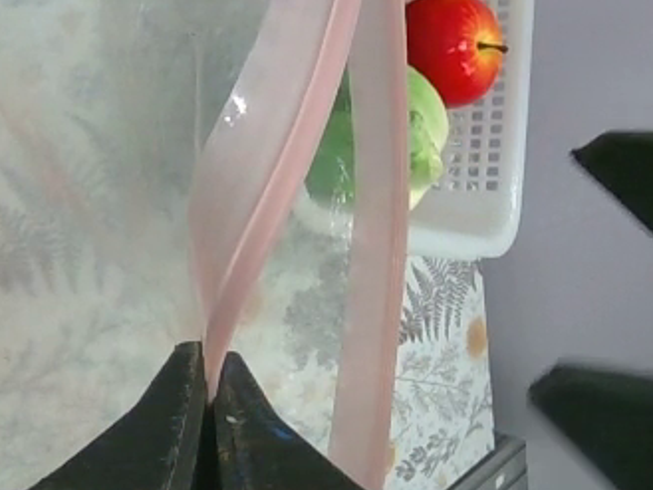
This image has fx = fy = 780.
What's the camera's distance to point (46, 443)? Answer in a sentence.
Along the camera's viewing axis, point (46, 443) is 39.4 cm out.
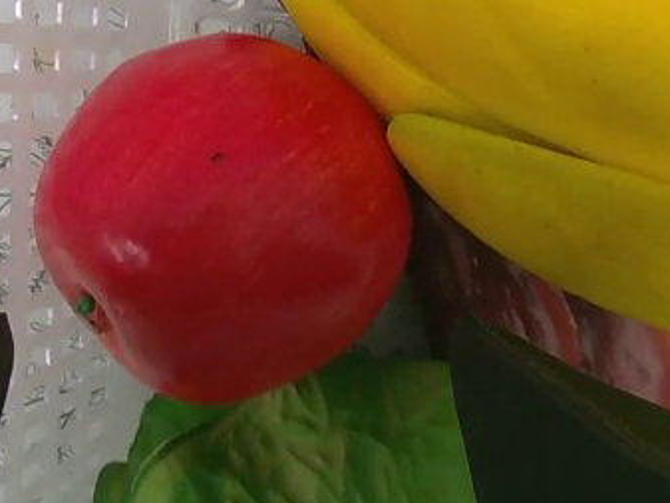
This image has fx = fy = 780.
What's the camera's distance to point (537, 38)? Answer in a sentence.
Along the camera's viewing axis, point (537, 38) is 11.7 cm out.
